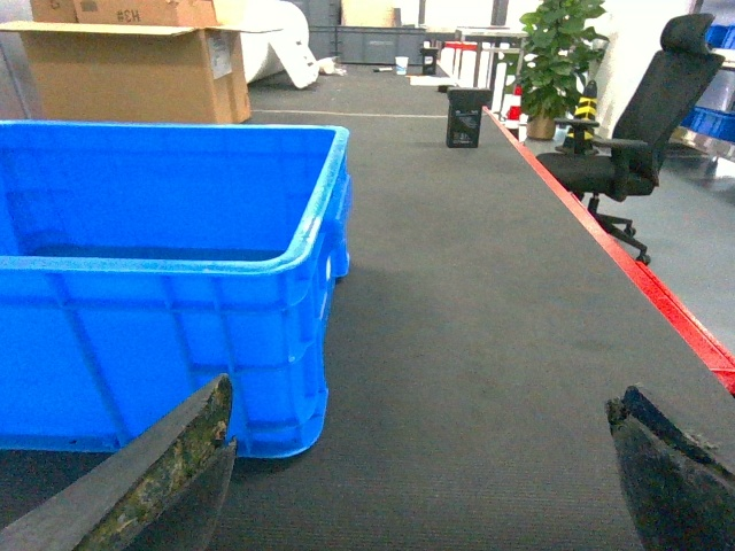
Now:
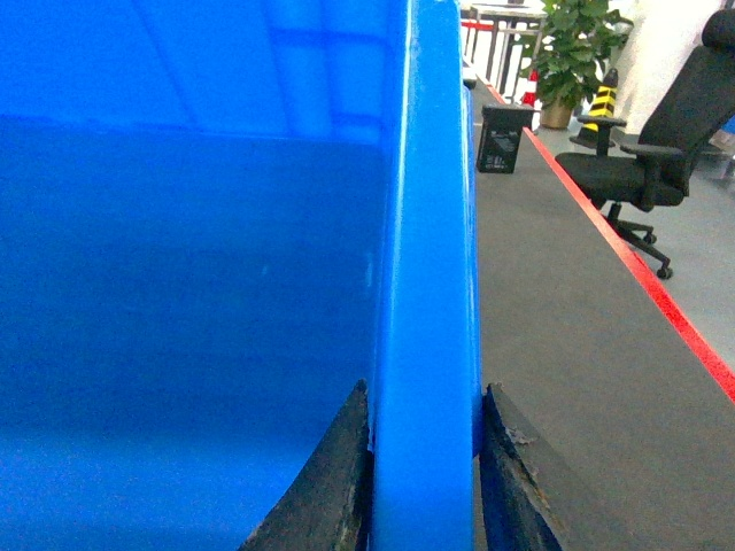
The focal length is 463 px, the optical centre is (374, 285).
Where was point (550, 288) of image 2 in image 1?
[495, 216]
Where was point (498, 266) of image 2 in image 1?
[454, 204]
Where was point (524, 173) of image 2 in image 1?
[487, 147]
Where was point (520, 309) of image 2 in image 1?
[467, 228]
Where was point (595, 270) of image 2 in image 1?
[536, 206]
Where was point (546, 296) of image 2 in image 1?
[490, 221]
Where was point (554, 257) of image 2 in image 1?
[502, 199]
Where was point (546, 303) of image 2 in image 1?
[489, 225]
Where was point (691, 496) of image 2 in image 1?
[578, 321]
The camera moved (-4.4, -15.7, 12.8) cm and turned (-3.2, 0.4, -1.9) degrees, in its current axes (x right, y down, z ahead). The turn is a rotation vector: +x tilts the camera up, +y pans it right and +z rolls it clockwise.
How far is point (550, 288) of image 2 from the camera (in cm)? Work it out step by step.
Match in image 1: (495, 216)
Lens distortion: small
Corrected for the turn = (495, 216) rotated by (3.2, -0.4, 1.9) degrees = (495, 194)
Parallax in y = 194 - 288 = -94 px
Pixels from centre = 194 - 285 = -91 px
Depth = (focal length * move down - pixels from centre * move ahead) / parallax = (463 * (-15.7) - (-91) * 12.8) / (-94) = (-7269.1 - (-1164.8)) / (-94) = -6104.3 / (-94) = 64.9 cm
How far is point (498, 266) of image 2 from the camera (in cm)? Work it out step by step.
Match in image 1: (454, 204)
Lens distortion: small
Corrected for the turn = (454, 204) rotated by (3.2, -0.4, 1.9) degrees = (455, 180)
Parallax in y = 180 - 266 = -86 px
Pixels from centre = 180 - 285 = -105 px
Depth = (focal length * move down - pixels from centre * move ahead) / parallax = (463 * (-15.7) - (-105) * 12.8) / (-86) = (-7269.1 - (-1344)) / (-86) = -5925.1 / (-86) = 68.9 cm
